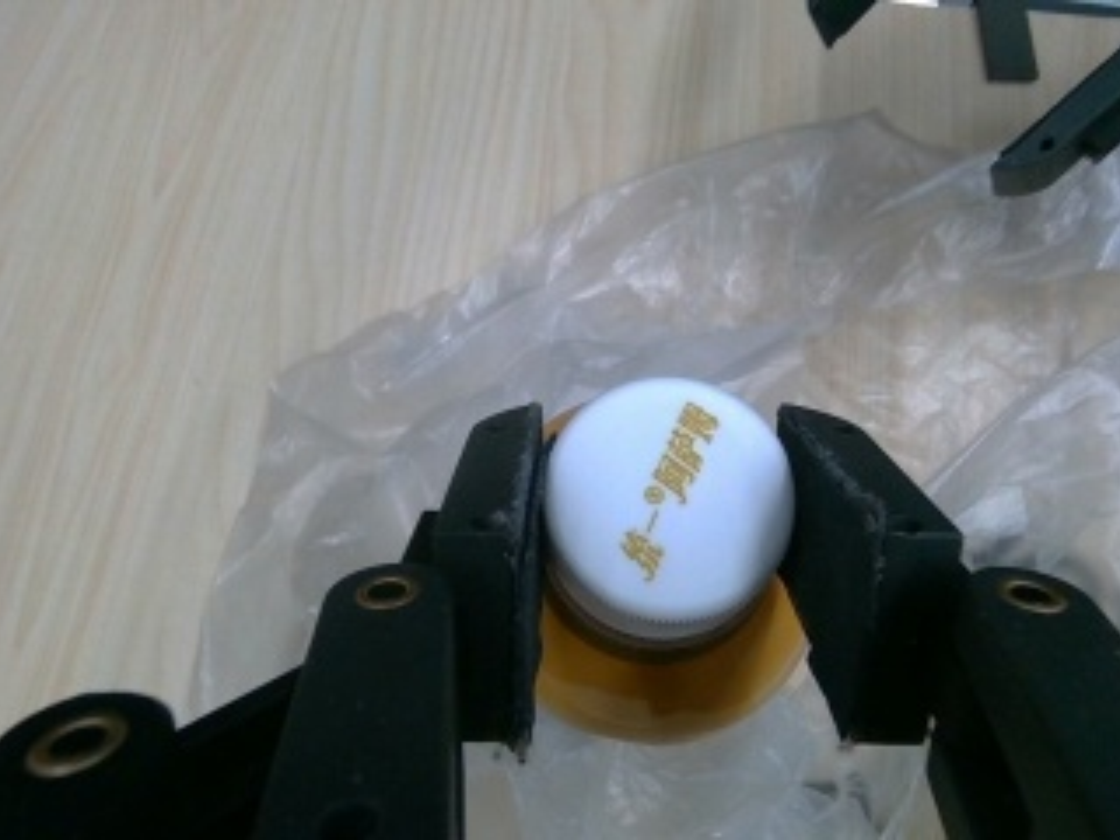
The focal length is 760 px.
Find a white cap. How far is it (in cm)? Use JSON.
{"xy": [670, 502], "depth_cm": 8.8}
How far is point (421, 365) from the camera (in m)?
0.25
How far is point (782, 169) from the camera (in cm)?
27.3
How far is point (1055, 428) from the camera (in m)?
0.22
